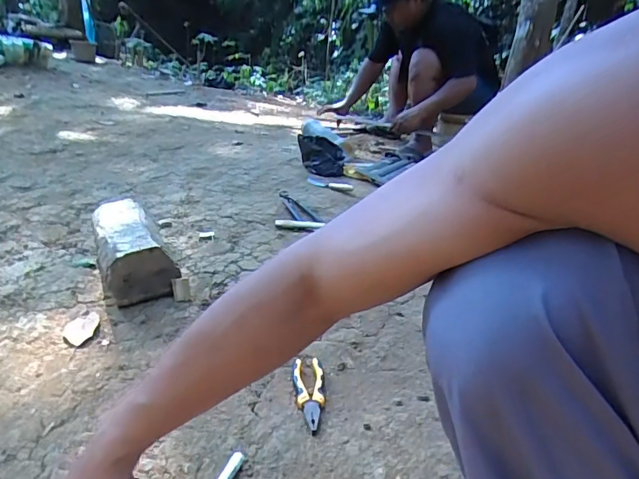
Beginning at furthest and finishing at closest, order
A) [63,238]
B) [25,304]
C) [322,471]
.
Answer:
[63,238], [25,304], [322,471]

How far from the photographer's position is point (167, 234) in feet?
4.018

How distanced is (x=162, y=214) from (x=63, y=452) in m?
0.846

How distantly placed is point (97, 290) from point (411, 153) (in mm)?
1451

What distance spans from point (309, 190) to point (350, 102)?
95.3 centimetres

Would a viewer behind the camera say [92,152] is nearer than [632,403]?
No

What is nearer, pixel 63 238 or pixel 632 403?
pixel 632 403

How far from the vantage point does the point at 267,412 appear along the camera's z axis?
2.277 feet

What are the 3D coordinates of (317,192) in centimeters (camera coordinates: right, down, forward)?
(-0.8, -16.1, 155.4)

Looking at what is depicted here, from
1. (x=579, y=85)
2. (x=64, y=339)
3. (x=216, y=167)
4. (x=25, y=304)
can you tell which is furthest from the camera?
(x=216, y=167)

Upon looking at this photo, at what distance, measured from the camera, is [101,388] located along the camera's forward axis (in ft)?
2.349

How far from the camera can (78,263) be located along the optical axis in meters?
1.062

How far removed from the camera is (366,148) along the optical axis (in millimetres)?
2239

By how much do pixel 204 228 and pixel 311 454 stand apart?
30.97 inches

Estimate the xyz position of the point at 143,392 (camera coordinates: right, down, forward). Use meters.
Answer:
(-0.153, 0.133, 0.397)

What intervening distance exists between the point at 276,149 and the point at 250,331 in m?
1.802

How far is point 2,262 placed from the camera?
106.3cm

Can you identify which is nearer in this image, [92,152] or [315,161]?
[315,161]

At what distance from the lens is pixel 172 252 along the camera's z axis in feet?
3.669

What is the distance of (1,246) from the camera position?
1138mm

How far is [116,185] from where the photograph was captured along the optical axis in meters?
1.575

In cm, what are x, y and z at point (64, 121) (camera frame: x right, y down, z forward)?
(-133.4, -61.7, 238.9)

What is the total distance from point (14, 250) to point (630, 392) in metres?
1.266
